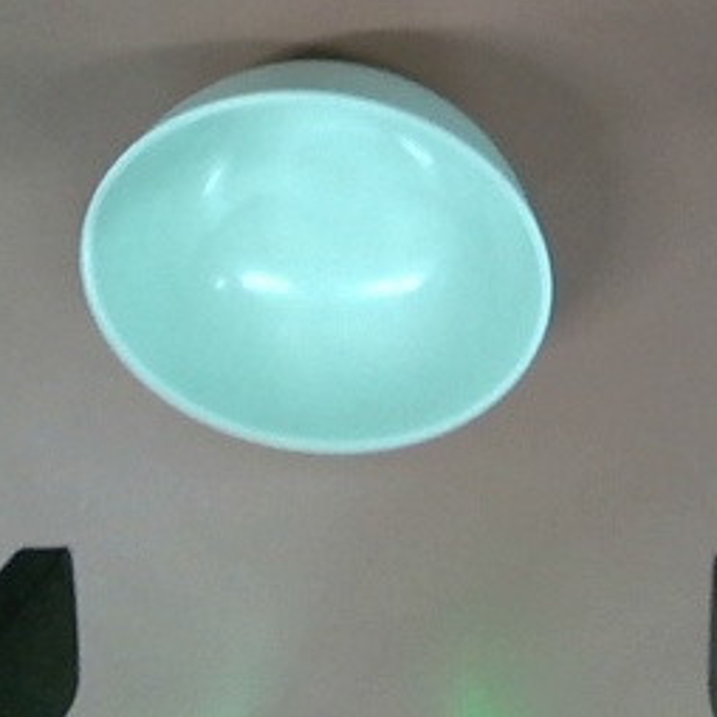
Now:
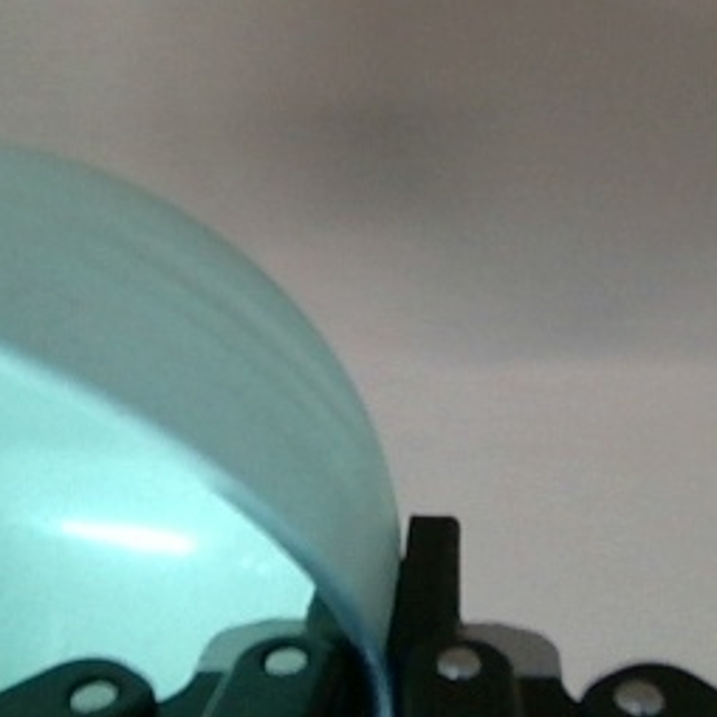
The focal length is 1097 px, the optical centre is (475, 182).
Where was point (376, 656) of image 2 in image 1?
on the gripper
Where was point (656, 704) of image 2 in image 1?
on the gripper
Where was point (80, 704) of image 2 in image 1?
on the gripper
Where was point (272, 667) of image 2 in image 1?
on the gripper
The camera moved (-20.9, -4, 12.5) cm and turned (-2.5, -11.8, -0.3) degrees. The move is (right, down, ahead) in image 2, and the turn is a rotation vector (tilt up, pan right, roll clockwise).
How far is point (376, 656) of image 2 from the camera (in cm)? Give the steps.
Same point in image 1: it moves with the camera, so can't triangulate
Depth: about 12.7 cm
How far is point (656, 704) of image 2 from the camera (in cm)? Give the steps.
Same point in image 1: it moves with the camera, so can't triangulate
Depth: about 10.7 cm
